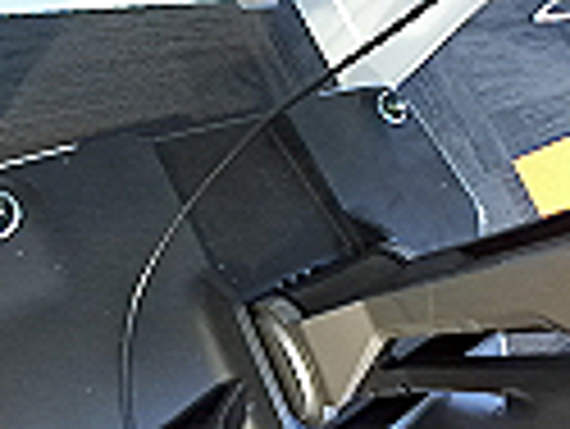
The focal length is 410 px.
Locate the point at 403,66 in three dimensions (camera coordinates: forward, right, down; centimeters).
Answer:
(79.0, 22.9, -28.6)

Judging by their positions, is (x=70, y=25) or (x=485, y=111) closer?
(x=70, y=25)

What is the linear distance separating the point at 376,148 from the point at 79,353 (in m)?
0.460

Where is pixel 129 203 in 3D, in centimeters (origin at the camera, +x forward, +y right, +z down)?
(44.6, -16.7, -1.2)

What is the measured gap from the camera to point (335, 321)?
1.001ft

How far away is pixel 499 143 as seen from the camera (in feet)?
3.805

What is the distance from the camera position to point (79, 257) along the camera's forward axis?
402 mm

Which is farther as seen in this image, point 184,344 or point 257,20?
point 257,20

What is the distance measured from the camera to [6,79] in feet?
2.303

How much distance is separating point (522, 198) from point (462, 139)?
0.238m

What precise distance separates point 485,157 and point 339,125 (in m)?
0.701

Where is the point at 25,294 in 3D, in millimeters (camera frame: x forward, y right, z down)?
(373, -235, 72)

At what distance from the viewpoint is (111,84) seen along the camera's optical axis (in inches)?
30.49

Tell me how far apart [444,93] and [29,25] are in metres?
0.982

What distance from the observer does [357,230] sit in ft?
1.748

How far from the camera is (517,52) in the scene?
4.396 ft

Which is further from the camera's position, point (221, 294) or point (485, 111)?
point (485, 111)

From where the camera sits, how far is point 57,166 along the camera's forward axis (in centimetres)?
43.5

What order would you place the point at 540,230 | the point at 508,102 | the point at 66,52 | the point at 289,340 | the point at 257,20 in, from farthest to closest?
1. the point at 508,102
2. the point at 257,20
3. the point at 66,52
4. the point at 289,340
5. the point at 540,230

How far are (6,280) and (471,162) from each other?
1.061 m

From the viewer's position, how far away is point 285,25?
0.993 meters

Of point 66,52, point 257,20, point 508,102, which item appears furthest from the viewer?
point 508,102

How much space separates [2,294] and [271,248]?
275 mm
